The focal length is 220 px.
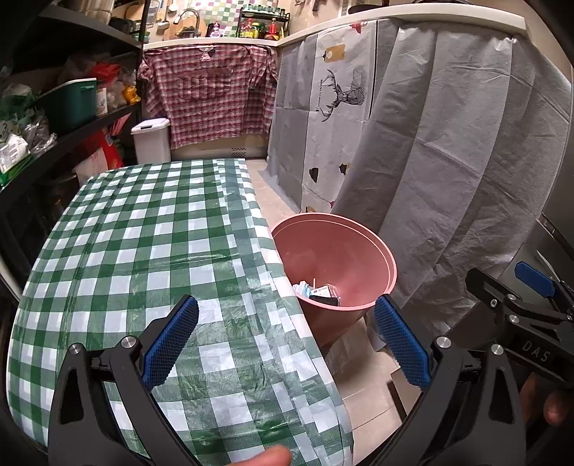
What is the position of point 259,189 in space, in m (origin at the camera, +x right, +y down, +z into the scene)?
(-0.146, -0.230, 1.133)

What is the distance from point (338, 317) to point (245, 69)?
132.6cm

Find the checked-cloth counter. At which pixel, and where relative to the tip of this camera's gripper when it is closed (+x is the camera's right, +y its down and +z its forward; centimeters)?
[143,251], offset (-21.8, -0.8, 15.3)

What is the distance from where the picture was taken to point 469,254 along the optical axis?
289 millimetres

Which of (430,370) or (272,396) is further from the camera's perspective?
(272,396)

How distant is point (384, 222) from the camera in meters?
0.513

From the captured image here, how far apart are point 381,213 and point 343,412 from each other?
454mm

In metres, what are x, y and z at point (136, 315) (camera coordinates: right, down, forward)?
(-0.179, 0.097, 0.203)

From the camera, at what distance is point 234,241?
0.328m

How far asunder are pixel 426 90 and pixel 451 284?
0.393 metres

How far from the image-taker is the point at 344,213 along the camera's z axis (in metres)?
0.567

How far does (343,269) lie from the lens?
0.522 metres

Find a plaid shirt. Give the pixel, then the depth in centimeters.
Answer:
(211, 96), 104.9 centimeters

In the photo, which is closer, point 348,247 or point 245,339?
point 245,339

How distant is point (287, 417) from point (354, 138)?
2.075 ft

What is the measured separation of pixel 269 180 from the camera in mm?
1218

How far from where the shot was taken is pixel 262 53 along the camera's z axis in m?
0.959

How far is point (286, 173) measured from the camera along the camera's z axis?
104.5 centimetres

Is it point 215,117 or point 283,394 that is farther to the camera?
point 215,117
